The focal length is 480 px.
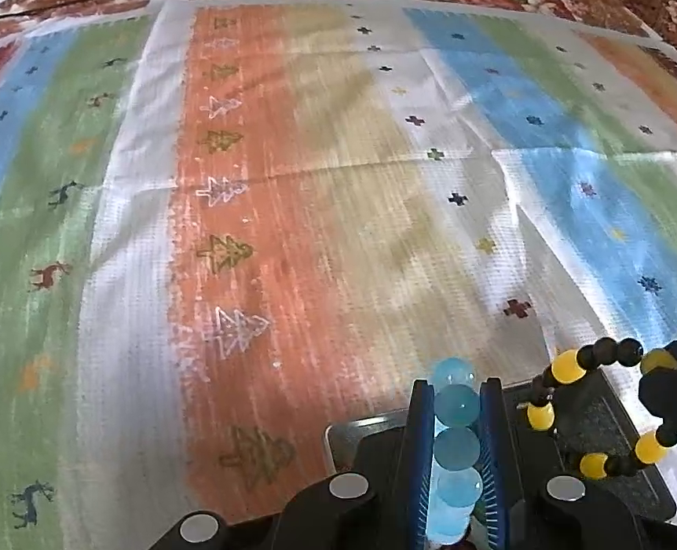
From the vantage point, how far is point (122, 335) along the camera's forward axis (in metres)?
0.283

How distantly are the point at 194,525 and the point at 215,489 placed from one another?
6.98 inches

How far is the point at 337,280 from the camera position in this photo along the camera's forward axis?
1.075ft

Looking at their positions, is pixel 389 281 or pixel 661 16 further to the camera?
pixel 661 16

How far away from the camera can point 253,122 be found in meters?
0.441

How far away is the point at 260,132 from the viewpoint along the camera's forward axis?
43.1 cm

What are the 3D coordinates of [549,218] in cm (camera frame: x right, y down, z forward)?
(17.8, -5.0, 38.1)

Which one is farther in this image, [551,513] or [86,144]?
[86,144]

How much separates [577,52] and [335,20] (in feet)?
1.312

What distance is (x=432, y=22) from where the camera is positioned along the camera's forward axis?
65.1 centimetres

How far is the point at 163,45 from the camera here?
21.12 inches

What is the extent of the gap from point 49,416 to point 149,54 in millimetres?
447

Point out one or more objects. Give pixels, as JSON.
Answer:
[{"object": "blue bracelet", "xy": [455, 443]}]

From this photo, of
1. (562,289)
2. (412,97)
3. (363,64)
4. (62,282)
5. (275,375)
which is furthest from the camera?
(363,64)

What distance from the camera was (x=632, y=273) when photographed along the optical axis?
348 millimetres

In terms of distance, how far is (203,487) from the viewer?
23.0 centimetres

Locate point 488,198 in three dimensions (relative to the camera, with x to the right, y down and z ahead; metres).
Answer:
(0.125, -0.065, 0.388)

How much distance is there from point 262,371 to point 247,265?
3.29 inches
